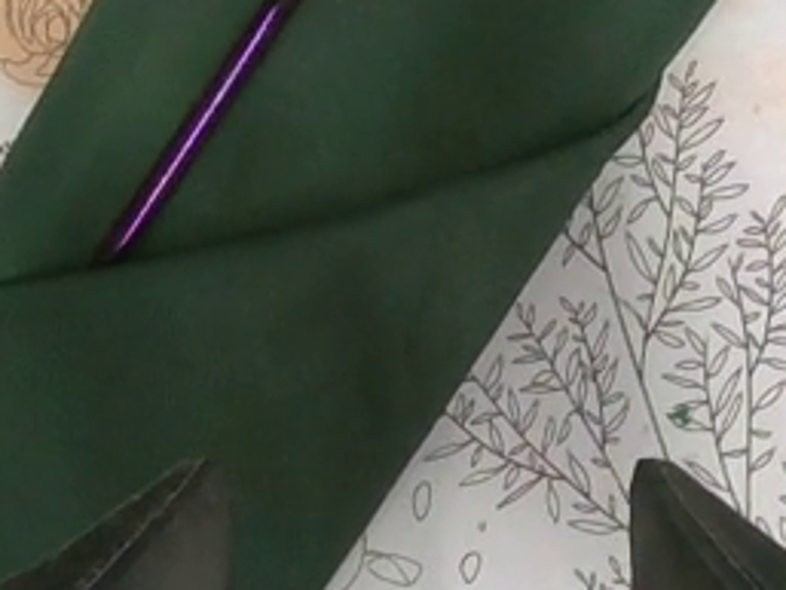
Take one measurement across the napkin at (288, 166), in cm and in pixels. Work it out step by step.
Actual span: about 8.6 cm
Opposite edges: (77, 39), (512, 300)
Span in the image = sqrt((512 - 77)^2 + (300 - 39)^2) = 507 px
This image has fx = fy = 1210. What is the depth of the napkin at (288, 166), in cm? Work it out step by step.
Distance = focal length * actual span / span in the image = 1210 * 8.6 / 507 = 20.5 cm
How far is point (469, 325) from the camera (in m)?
0.193
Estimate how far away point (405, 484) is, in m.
0.223
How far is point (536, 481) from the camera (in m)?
0.220
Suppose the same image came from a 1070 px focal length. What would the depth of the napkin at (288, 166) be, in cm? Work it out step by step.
Distance = focal length * actual span / span in the image = 1070 * 8.6 / 507 = 18.1 cm
